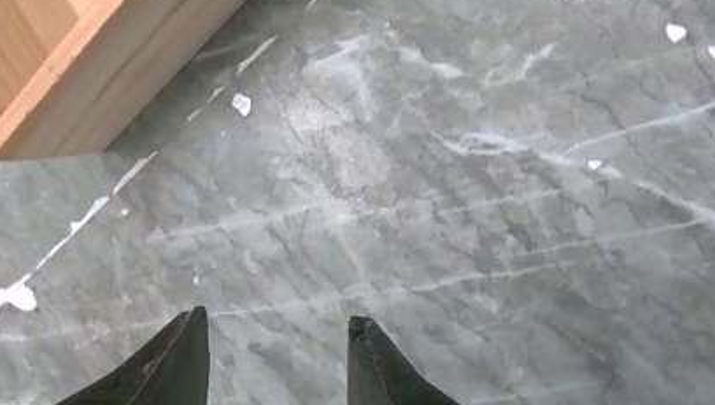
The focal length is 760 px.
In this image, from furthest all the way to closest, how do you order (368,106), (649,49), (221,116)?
(221,116) > (368,106) > (649,49)

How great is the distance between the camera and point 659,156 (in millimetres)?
190

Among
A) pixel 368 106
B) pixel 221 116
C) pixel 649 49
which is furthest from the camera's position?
pixel 221 116

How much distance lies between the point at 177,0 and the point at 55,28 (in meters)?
0.08

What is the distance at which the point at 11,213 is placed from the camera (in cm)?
28.4

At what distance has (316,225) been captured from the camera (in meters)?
0.23

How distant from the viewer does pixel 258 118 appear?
0.770ft

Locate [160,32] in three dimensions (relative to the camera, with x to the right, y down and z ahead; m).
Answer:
(-0.056, -0.048, 0.215)

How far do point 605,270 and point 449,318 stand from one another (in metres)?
0.04

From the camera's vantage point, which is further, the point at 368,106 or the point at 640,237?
the point at 368,106

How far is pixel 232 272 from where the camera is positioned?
24.5cm

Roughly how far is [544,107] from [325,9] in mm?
69

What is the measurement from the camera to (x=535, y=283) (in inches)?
8.08

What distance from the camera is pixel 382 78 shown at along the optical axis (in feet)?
0.71

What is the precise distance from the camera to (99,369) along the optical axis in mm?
273

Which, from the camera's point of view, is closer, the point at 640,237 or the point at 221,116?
the point at 640,237

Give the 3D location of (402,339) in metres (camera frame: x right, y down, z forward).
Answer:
(0.013, 0.040, 0.222)

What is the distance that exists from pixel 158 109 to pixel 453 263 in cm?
11.0

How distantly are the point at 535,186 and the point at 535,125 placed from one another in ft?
0.05

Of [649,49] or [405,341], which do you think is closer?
[649,49]

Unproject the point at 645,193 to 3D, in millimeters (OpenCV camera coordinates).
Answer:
(70, -2, 192)

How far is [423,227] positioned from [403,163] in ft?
0.06

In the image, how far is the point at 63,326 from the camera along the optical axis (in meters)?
0.28
